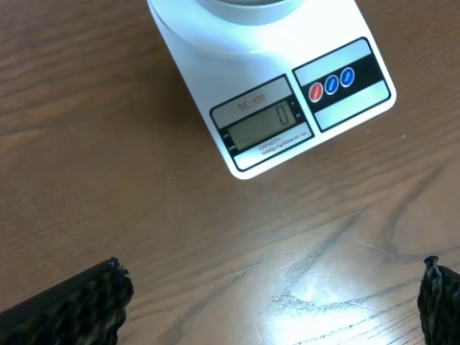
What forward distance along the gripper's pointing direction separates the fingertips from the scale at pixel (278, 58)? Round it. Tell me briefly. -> 19 cm or so.
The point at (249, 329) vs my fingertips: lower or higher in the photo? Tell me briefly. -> In the photo, the point at (249, 329) appears lower than the fingertips.
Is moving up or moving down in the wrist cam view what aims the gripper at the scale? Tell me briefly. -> Up, as the camera sees it.
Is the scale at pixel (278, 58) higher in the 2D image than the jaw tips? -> Yes.
